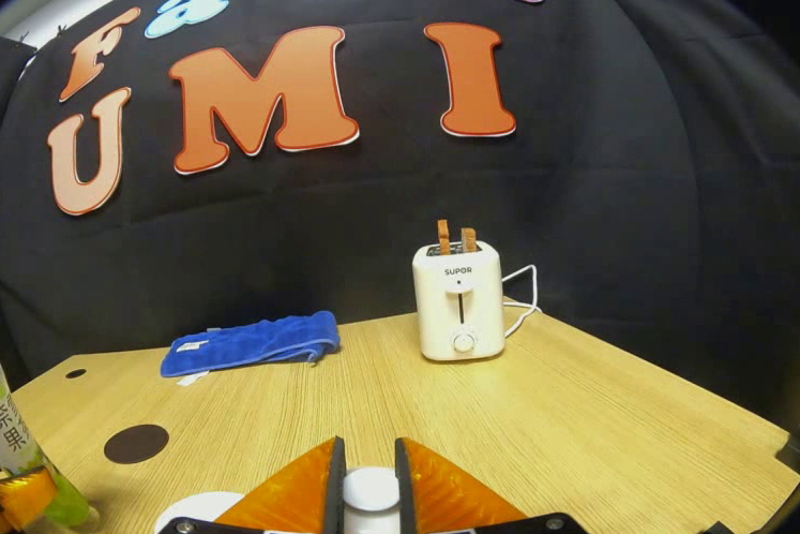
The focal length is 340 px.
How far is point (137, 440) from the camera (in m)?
0.349
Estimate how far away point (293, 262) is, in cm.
72.2
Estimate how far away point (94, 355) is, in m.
0.767
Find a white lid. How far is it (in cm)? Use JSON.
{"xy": [371, 488], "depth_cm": 11.4}
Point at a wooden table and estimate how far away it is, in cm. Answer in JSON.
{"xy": [598, 432], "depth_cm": 24.9}
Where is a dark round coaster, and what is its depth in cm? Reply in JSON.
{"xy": [136, 443], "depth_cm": 34.2}
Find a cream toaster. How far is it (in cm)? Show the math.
Position in the image: (458, 314)
Edge pixels: (415, 294), (502, 286)
Span in the image = sqrt((502 - 415)^2 + (294 - 286)^2) = 87 px
Actual span ≈ 12.9 cm
Depth = focal length * actual span / span in the image = 340 * 12.9 / 87 = 50.4 cm
